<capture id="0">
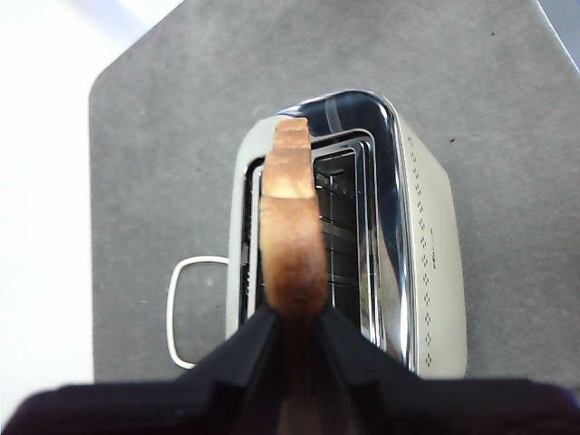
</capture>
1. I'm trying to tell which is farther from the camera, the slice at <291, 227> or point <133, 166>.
point <133, 166>
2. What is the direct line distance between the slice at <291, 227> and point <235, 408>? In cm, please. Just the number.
4.6
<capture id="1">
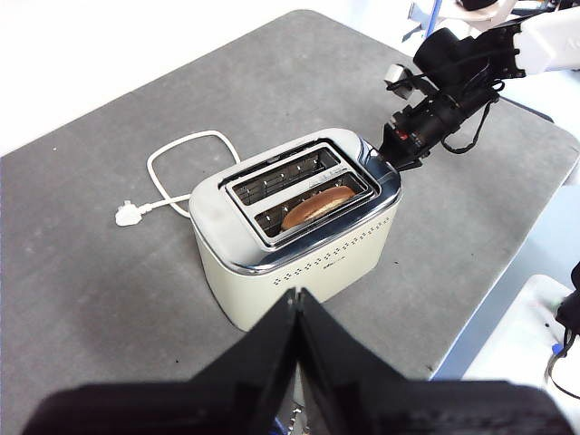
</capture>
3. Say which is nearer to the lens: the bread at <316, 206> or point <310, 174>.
bread at <316, 206>
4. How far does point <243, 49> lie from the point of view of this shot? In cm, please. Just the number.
98.8
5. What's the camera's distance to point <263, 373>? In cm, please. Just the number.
8.1
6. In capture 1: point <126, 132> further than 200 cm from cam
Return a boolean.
false
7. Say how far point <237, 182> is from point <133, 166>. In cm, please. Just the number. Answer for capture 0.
47.9
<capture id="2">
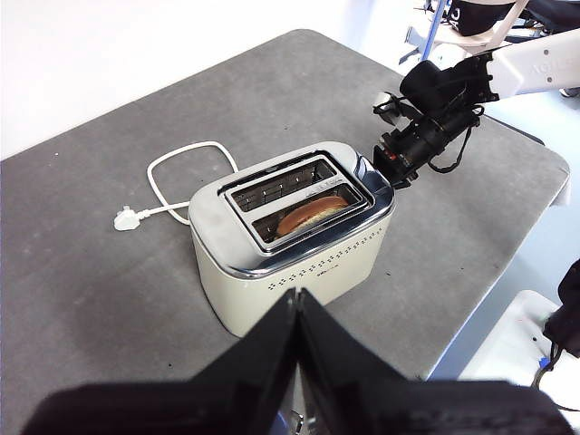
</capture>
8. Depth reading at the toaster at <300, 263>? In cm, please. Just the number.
45.4
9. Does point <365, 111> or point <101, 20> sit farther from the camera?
point <365, 111>
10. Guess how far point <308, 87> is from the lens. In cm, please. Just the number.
97.6
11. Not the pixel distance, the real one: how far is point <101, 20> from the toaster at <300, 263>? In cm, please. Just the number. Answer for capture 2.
61.7
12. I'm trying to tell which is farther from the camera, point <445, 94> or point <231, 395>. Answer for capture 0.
point <445, 94>
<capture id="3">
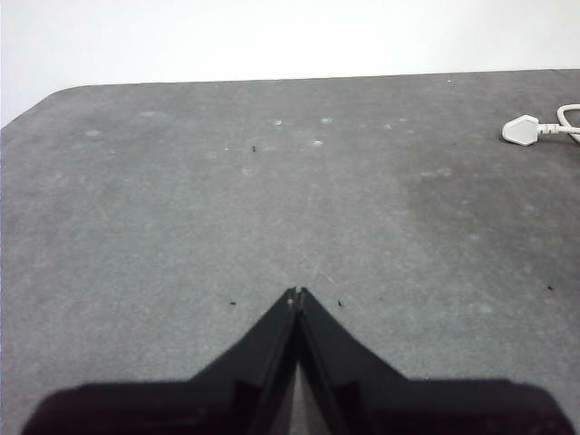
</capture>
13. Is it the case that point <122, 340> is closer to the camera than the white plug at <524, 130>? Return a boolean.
true
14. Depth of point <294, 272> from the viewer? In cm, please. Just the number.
29.8
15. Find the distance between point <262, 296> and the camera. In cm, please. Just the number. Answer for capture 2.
46.5
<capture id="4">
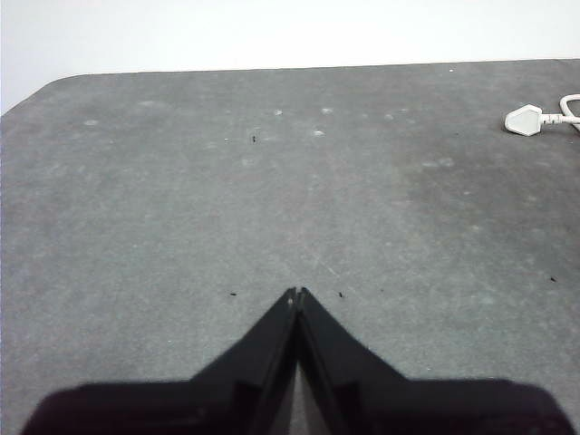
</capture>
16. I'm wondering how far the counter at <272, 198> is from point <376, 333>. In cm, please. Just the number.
16.3
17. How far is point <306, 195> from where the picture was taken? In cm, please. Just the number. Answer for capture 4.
36.9
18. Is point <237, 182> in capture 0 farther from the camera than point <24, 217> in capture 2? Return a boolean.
false
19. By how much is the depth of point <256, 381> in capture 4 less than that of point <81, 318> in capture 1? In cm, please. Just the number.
48.4
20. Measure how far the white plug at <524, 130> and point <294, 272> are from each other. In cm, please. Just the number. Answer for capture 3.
33.3
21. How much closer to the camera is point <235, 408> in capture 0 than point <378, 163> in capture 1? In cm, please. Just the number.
44.1
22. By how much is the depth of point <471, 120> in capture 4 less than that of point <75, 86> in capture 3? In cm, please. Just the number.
18.4
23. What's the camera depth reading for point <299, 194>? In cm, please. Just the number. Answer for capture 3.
38.7
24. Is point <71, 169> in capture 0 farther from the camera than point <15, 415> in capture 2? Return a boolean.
true
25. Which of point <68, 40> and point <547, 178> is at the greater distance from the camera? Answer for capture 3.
point <68, 40>
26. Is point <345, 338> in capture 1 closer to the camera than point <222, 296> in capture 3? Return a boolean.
true
